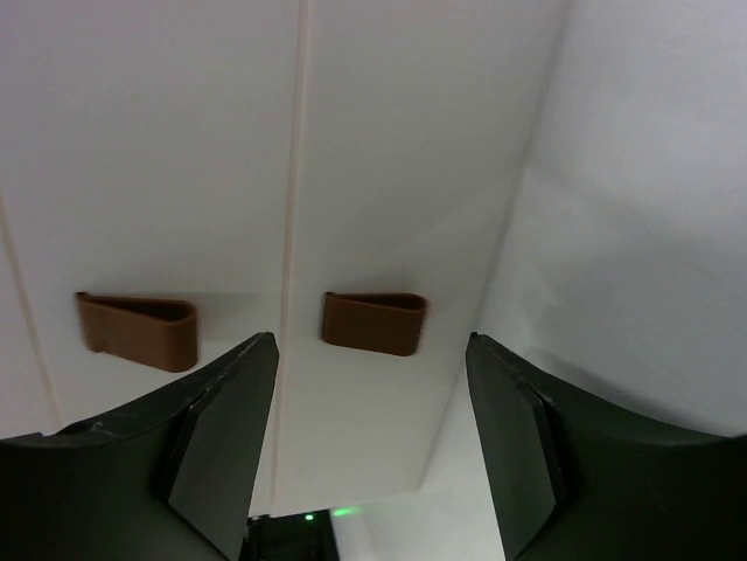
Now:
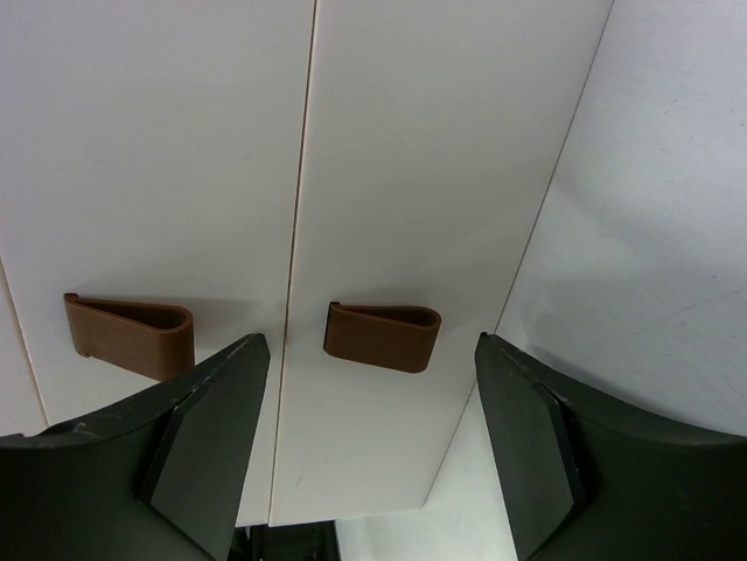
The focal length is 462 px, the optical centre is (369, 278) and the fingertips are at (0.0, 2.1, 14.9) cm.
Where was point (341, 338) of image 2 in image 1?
[336, 326]
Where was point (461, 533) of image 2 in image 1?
[457, 520]
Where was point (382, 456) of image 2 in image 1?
[379, 441]
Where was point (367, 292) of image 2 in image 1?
[358, 281]
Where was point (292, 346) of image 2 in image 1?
[291, 335]
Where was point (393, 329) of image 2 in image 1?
[384, 314]
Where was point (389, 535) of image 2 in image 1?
[387, 523]
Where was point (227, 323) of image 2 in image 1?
[228, 314]
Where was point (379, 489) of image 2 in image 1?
[378, 474]
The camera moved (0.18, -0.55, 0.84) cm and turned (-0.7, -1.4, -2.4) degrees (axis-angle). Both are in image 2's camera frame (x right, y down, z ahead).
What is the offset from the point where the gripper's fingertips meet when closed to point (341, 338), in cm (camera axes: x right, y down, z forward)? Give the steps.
Same point in image 1: (336, 326)
Lens distortion: small
Corrected for the turn = (336, 326) rotated by (0.7, 1.4, 2.4) degrees = (346, 319)
Parallax in y = 319 - 338 = -19 px
Pixels from centre = 319 - 278 = 41 px
Depth = (focal length × move down - pixels from centre × move ahead) / parallax = (462 × (-0.55) - 41 × 0.84) / (-19) = (-254.1 - 34.44) / (-19) = -288.54 / (-19) = 15.2 cm
Right of the camera = (x - centre x) × depth / focal length = (341 - 369) × 15.2 / 462 = -0.9 cm
Down from the camera = (y - centre y) × depth / focal length = (338 - 278) × 15.2 / 462 = 2.0 cm
Offset = (right, down, depth) - fingertips = (-0.9, 2.0, 15.2) - (0.0, 2.1, 14.9) = (-0.9, -0.1, 0.3) cm
Between the fingers? yes
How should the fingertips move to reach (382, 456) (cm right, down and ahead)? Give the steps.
Same point in image 1: (379, 441)
Lens distortion: small
Corrected for the turn = (379, 441) rotated by (0.7, 1.4, 2.4) degrees = (384, 435)
Parallax in y = 435 - 456 = -21 px
Pixels from centre = 435 - 278 = 157 px
Depth = (focal length × move down - pixels from centre × move ahead) / parallax = (462 × (-0.55) - 157 × 0.84) / (-21) = (-254.1 - 131.88) / (-21) = -385.98 / (-21) = 18.4 cm
Right of the camera = (x - centre x) × depth / focal length = (382 - 369) × 18.4 / 462 = 0.5 cm
Down from the camera = (y - centre y) × depth / focal length = (456 - 278) × 18.4 / 462 = 7.1 cm
Offset = (right, down, depth) - fingertips = (0.5, 7.1, 18.4) - (0.0, 2.1, 14.9) = (0.5, 5.0, 3.5) cm
Between the fingers? no
